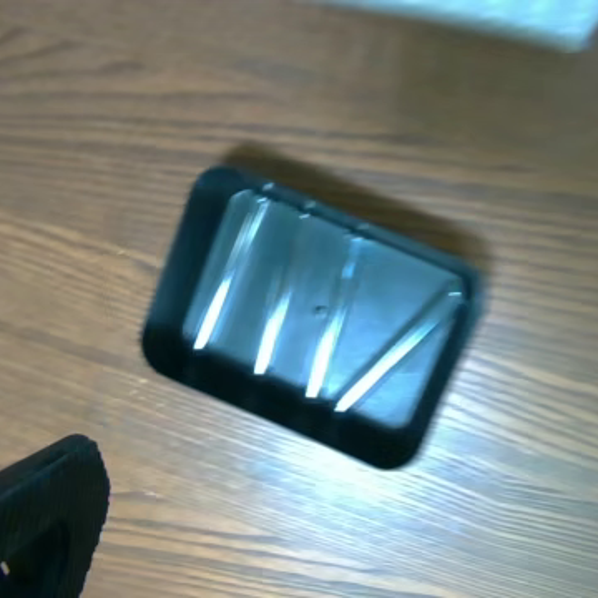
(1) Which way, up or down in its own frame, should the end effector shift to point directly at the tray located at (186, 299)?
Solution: down
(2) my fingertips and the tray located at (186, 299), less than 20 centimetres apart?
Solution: nope
